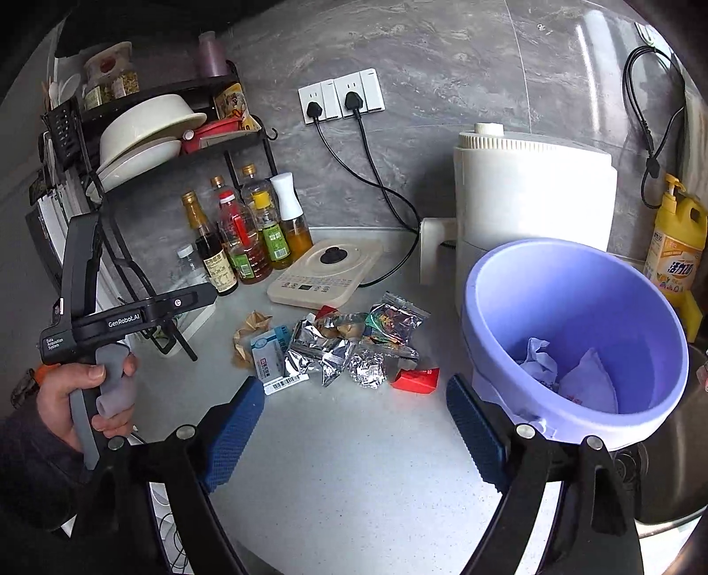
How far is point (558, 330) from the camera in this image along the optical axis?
0.230 meters

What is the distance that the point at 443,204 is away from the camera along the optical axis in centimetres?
48.1

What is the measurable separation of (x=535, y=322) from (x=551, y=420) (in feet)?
0.593

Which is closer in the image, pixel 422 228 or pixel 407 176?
pixel 422 228

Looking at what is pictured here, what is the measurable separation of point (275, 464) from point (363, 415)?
0.379ft

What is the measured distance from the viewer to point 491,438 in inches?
2.65

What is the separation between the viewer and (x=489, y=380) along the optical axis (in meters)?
0.130

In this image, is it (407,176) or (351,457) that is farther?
(407,176)

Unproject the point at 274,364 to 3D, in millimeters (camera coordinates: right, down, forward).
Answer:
(-107, 83, 350)

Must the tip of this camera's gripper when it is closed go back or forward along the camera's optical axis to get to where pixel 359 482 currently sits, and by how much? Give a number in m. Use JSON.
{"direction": "forward", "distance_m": 0.098}

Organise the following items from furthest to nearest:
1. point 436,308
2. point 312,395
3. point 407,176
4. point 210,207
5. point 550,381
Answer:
point 210,207
point 407,176
point 436,308
point 312,395
point 550,381

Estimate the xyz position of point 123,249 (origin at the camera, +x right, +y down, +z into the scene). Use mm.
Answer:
(-360, -84, 304)

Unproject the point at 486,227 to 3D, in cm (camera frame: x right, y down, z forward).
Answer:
(13.6, -7.9, 25.0)

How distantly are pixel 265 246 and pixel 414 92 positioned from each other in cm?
45.5

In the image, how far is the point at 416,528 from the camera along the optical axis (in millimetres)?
177

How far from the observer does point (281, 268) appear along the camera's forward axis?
2.047ft

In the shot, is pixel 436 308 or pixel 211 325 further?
pixel 211 325

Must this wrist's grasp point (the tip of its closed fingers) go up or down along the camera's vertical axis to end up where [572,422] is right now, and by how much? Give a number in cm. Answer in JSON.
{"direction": "down", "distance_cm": 1.8}

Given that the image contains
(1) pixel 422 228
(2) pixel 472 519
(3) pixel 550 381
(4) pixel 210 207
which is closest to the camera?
(2) pixel 472 519

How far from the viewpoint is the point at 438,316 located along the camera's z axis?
1.297 ft

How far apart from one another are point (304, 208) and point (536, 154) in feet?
1.809

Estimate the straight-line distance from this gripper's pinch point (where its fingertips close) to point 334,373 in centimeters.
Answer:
18.9

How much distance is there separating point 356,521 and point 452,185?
0.524m

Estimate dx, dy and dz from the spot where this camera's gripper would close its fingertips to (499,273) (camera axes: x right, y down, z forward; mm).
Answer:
(123, -62, 77)

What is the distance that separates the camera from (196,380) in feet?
1.244

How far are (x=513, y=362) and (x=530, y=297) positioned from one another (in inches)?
5.85

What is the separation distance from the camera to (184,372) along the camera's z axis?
1.308 feet
